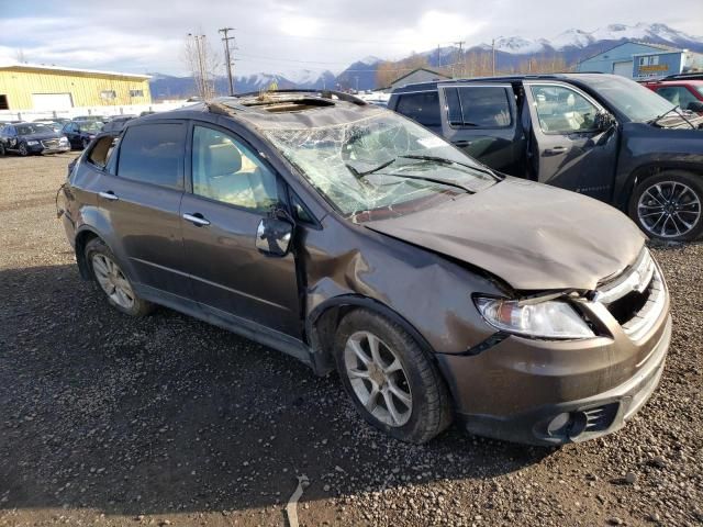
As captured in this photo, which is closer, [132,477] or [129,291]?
[132,477]

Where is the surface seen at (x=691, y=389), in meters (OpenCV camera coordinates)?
(1.91, 0.71, 3.01)

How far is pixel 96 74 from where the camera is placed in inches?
2240

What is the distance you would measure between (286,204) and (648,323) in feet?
6.30

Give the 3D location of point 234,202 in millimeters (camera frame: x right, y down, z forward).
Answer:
(-714, -372, 3260)

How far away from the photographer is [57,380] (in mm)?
3752

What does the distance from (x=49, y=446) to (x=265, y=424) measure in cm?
123

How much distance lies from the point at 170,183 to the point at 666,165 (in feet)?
16.2

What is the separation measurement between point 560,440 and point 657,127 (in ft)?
15.2

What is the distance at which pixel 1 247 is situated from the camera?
7562mm

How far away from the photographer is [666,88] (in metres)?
9.77

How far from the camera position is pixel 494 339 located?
2.26 meters

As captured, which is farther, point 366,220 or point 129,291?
point 129,291

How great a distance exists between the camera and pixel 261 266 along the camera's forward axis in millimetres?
3090

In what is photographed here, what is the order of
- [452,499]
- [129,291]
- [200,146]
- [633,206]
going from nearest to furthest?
[452,499] < [200,146] < [129,291] < [633,206]

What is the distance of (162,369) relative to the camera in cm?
378

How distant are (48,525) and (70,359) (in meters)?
1.81

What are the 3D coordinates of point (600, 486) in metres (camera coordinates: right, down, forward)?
(1.12, 1.00, 2.40)

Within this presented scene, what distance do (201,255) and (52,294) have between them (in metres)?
2.85

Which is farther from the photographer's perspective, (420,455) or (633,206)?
(633,206)

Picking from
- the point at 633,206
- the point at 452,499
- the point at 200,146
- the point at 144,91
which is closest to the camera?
the point at 452,499

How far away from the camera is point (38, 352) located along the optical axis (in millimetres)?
4191

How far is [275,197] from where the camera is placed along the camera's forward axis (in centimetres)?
304
